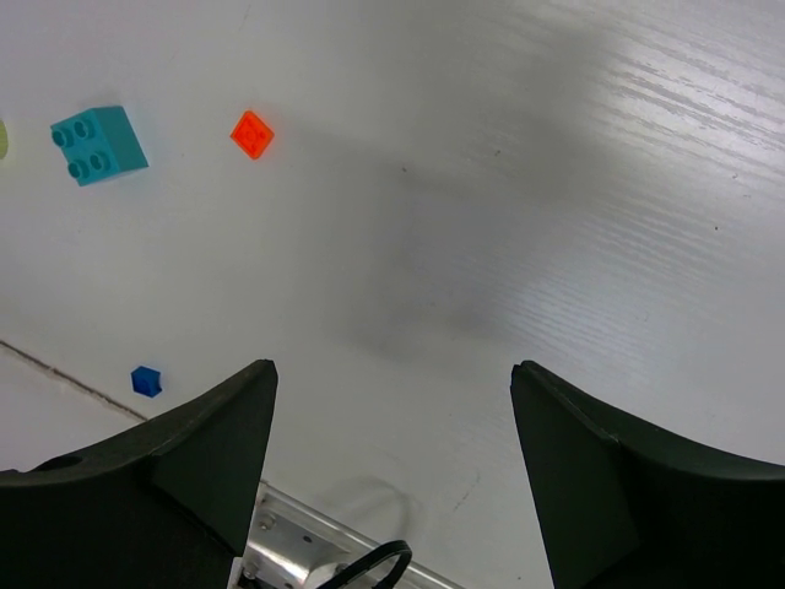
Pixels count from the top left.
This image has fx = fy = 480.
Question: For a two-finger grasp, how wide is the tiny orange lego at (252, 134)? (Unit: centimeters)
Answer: about 1.7cm

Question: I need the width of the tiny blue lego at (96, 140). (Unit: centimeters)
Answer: about 3.6cm

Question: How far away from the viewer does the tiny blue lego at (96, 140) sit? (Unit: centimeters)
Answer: about 23.4cm

